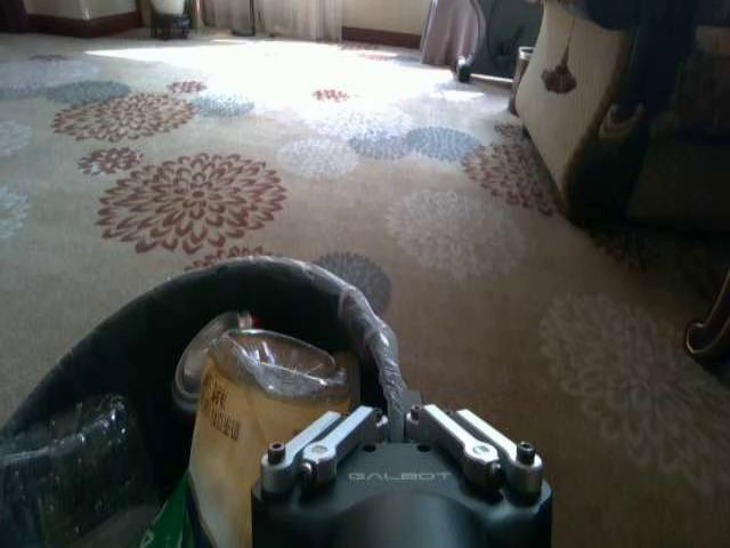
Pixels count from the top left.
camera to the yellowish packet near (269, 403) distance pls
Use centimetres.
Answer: approximately 15.5 centimetres
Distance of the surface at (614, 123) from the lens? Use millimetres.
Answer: approximately 1118 millimetres
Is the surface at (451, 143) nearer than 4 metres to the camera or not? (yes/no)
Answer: yes
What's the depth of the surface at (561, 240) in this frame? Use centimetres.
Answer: approximately 119.6 centimetres
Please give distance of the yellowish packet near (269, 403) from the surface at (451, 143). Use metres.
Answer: approximately 1.719 metres
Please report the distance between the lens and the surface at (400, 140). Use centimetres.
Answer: approximately 170.6 centimetres
